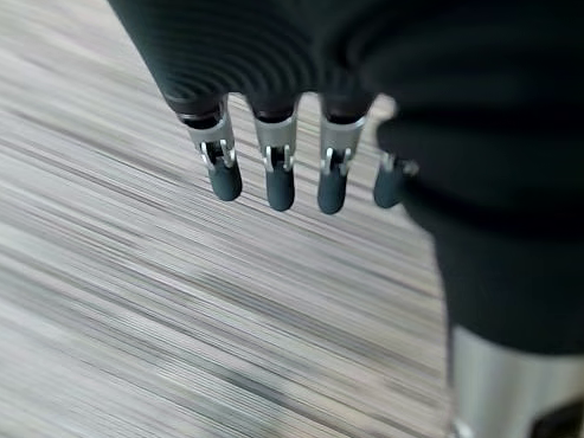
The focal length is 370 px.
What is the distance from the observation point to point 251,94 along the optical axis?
0.299 feet

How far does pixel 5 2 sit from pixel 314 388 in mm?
978

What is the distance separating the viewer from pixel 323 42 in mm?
66

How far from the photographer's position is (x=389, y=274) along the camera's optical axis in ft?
1.926

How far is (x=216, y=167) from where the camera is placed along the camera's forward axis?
0.485ft

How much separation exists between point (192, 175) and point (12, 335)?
34.1 cm

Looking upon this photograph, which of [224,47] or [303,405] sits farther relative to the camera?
[303,405]

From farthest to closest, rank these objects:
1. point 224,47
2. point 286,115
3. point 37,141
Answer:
point 37,141, point 286,115, point 224,47

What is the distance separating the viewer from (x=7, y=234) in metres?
0.605

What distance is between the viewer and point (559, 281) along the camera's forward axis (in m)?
0.047

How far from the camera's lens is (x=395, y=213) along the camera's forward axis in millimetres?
644

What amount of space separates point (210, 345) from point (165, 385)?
0.076m

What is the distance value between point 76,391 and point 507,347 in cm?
58.2

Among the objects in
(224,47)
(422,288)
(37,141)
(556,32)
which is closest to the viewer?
(556,32)

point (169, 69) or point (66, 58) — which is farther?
point (66, 58)

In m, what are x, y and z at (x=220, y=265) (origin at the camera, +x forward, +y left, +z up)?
(0.587, 0.110, -0.075)

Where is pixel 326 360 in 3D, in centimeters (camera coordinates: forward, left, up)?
(51.8, -4.9, -20.9)

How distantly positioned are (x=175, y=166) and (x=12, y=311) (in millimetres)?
317

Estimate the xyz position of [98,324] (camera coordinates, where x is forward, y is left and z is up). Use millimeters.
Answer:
(540, 270, -152)

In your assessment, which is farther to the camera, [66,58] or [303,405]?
[66,58]

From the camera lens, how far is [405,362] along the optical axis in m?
0.517

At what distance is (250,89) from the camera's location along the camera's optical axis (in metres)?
0.088

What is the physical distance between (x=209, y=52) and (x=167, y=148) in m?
0.655
